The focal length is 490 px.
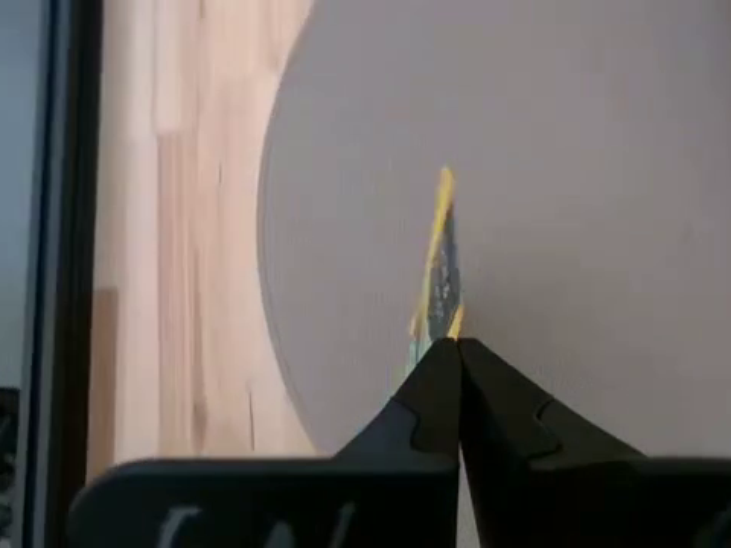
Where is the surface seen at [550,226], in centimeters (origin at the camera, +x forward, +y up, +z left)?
(18.2, 1.8, -7.1)

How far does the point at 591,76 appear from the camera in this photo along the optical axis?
0.602ft

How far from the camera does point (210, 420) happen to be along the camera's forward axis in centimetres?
22.4

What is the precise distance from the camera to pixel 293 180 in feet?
0.736

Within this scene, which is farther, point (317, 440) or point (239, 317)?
point (239, 317)

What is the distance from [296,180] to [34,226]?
0.452 feet

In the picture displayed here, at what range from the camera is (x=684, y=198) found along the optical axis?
0.167 metres

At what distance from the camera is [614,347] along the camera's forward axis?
16.9 cm

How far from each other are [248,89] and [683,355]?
0.217 meters

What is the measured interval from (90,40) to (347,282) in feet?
0.654

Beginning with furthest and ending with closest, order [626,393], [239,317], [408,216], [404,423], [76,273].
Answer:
[76,273] > [239,317] > [408,216] > [626,393] > [404,423]

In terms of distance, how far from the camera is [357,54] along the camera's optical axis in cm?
22.1

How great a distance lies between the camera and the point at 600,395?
0.553 feet

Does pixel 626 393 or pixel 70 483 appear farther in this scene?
pixel 70 483

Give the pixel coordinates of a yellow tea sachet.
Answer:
[442,250]

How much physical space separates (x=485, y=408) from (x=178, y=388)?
192 mm

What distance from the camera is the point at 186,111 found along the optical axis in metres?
0.251

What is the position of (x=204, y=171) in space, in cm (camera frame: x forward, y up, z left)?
(24.2, 4.9, 7.6)
